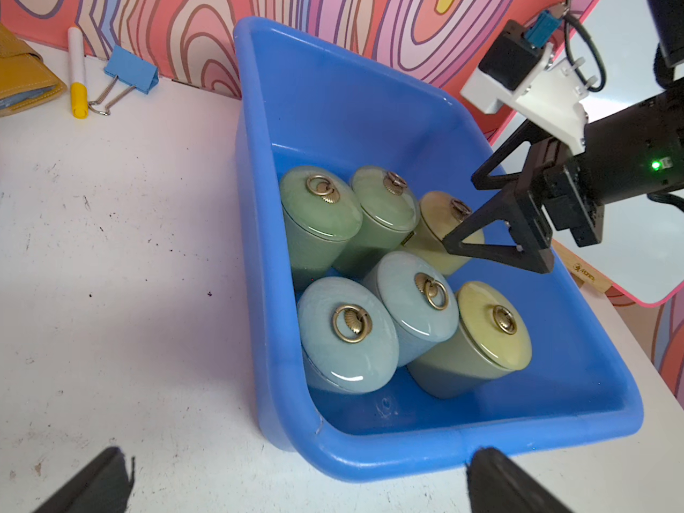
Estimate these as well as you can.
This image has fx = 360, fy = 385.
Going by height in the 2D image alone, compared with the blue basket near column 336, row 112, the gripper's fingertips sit lower.
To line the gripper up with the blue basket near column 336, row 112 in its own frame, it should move 5cm right and 4cm up.
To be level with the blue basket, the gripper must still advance 42cm.
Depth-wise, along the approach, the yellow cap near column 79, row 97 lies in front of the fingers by 33cm.
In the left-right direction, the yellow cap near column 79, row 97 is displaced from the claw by 22cm left.
